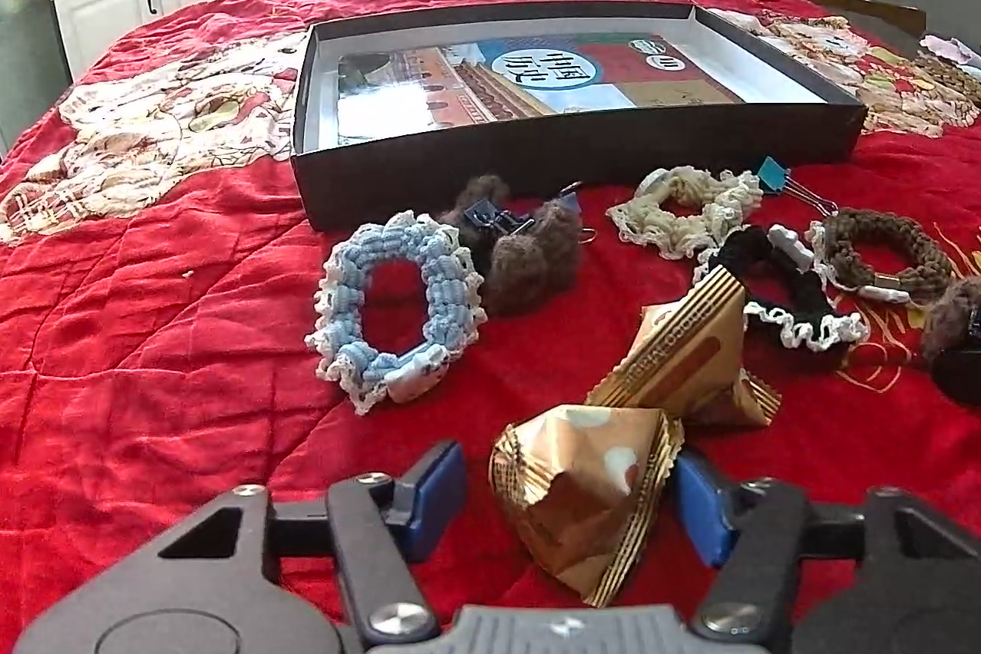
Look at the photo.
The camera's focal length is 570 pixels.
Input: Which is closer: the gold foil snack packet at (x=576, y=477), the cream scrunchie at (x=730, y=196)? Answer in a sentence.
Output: Of the gold foil snack packet at (x=576, y=477) and the cream scrunchie at (x=730, y=196), the shallower in depth is the gold foil snack packet.
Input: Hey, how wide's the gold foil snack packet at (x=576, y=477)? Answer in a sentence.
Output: In reality, the gold foil snack packet at (x=576, y=477) is 4.3 cm wide.
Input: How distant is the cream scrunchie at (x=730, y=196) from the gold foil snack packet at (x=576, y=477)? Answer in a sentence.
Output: The 3D distance between the gold foil snack packet at (x=576, y=477) and the cream scrunchie at (x=730, y=196) comes to 16.1 cm.
